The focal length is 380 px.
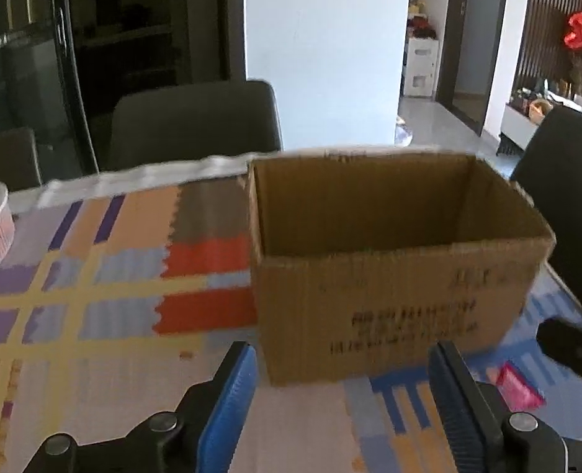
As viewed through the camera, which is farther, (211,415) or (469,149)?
(469,149)

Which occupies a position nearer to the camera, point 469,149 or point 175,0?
point 175,0

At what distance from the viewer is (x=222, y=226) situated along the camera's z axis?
0.52 meters

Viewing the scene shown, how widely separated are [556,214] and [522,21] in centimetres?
198.3

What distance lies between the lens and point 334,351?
29.4cm

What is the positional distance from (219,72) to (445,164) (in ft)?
4.20

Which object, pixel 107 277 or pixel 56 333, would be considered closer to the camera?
pixel 56 333

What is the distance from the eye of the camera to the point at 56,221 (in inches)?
22.03

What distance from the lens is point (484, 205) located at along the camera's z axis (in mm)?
347

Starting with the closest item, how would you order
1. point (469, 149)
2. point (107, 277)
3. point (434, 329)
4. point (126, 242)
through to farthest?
point (434, 329) < point (107, 277) < point (126, 242) < point (469, 149)

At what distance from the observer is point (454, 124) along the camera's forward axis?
2854 mm

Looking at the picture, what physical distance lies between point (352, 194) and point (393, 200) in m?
0.04

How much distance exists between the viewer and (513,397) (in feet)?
0.85

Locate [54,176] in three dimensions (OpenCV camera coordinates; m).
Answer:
(-1.158, -0.295, 1.581)

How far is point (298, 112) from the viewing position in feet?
4.64

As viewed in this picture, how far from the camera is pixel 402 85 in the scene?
332.7cm

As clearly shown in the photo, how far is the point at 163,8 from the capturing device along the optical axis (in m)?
2.71

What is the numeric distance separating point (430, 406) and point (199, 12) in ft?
5.01

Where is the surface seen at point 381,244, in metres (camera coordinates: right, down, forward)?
(0.100, 0.009, 0.412)

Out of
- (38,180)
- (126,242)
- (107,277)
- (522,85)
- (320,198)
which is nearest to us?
(320,198)

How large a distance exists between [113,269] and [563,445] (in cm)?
49.6

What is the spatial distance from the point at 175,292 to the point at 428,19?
12.460ft

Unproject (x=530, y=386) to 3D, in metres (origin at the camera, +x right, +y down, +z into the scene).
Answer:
(0.209, 0.133, 0.270)
